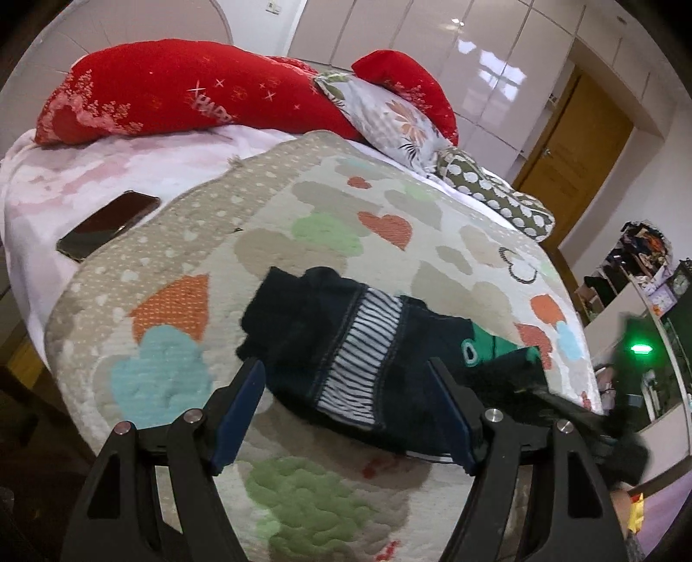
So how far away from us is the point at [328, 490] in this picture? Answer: approx. 15.1 cm
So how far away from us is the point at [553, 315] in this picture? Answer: approx. 40.5 cm
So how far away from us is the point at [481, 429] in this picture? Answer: approx. 6.6 cm
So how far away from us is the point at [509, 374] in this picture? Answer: approx. 22.7 cm
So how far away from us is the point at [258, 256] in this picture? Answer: approx. 28.5 cm
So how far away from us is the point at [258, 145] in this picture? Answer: approx. 50.1 cm
